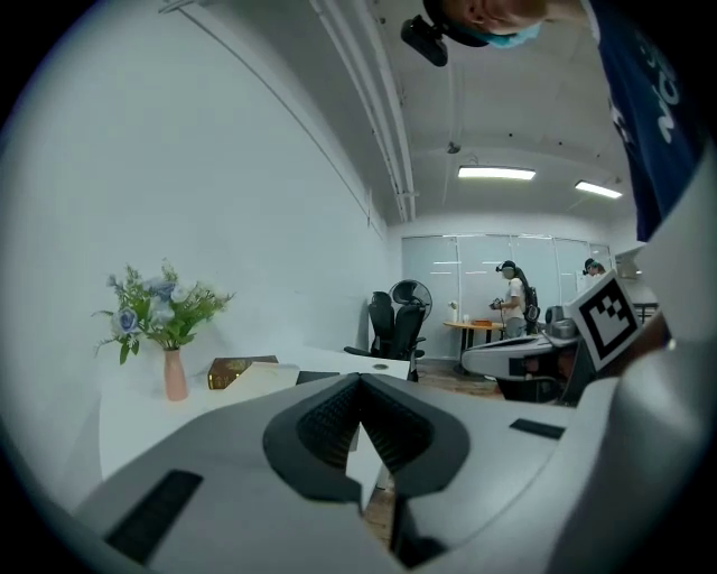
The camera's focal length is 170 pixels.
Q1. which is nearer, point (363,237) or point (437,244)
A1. point (363,237)

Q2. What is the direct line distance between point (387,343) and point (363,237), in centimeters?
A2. 128

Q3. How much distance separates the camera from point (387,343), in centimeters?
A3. 173

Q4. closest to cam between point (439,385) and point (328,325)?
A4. point (328,325)

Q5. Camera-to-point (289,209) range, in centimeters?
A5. 85

